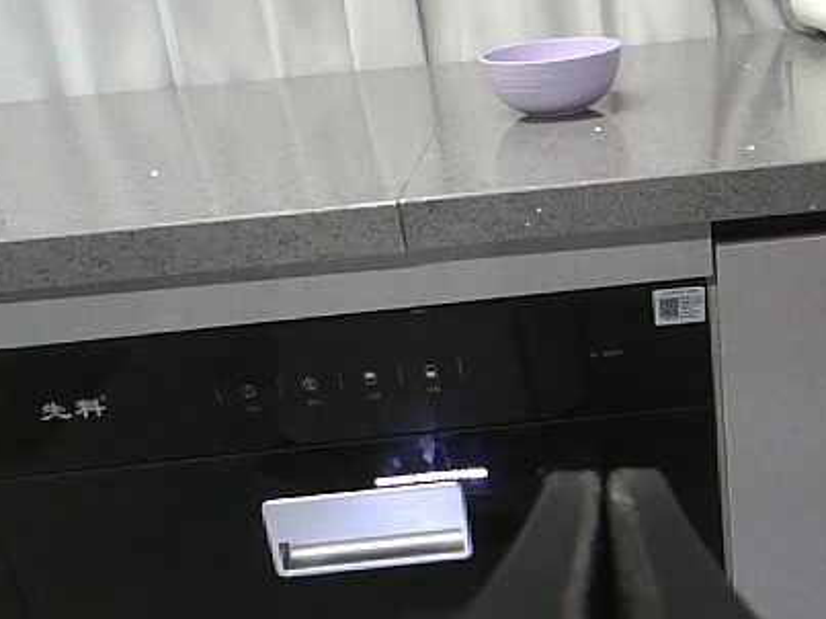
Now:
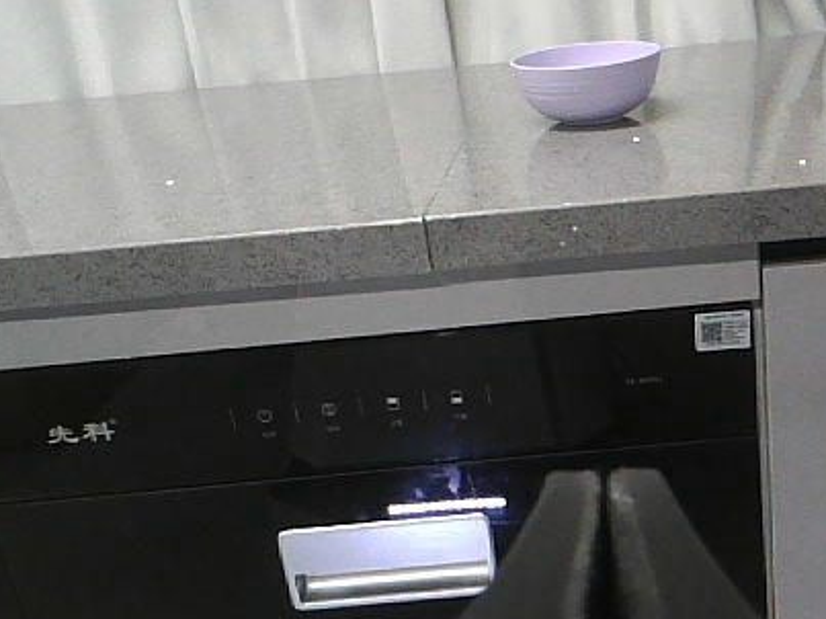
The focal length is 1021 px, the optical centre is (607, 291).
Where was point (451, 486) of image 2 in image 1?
[426, 456]
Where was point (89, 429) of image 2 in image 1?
[81, 405]
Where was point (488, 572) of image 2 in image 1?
[463, 540]
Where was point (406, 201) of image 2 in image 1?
[381, 187]
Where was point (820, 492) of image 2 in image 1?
[773, 457]
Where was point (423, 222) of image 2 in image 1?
[397, 205]
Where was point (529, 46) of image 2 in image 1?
[498, 43]
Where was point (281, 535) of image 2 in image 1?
[265, 505]
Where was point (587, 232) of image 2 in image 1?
[551, 213]
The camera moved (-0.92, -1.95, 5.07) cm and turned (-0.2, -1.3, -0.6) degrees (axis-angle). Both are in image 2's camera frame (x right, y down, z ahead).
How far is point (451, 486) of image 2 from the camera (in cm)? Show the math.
In image 1: (426, 456)
Lens distortion: small
With the camera's turn undone = (426, 456) rotated by (0.2, 1.3, 0.6) degrees = (448, 450)
Disparity in y = 450 - 486 = -36 px
Pixels from centre = 450 - 291 = 159 px
Depth = (focal length × move down - pixels from centre × move ahead) / disparity = (1021 × (-1.95) - 159 × 5.07) / (-36) = (-1990.95 - 806.13) / (-36) = -2797.08 / (-36) = 77.7 cm
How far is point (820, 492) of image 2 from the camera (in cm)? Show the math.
In image 1: (773, 457)
Lens distortion: small
With the camera's turn undone = (773, 457) rotated by (0.2, 1.3, 0.6) degrees = (795, 456)
Disparity in y = 456 - 492 = -36 px
Pixels from centre = 456 - 291 = 165 px
Depth = (focal length × move down - pixels from centre × move ahead) / disparity = (1021 × (-1.95) - 165 × 5.07) / (-36) = (-1990.95 - 836.55) / (-36) = -2827.5 / (-36) = 78.5 cm
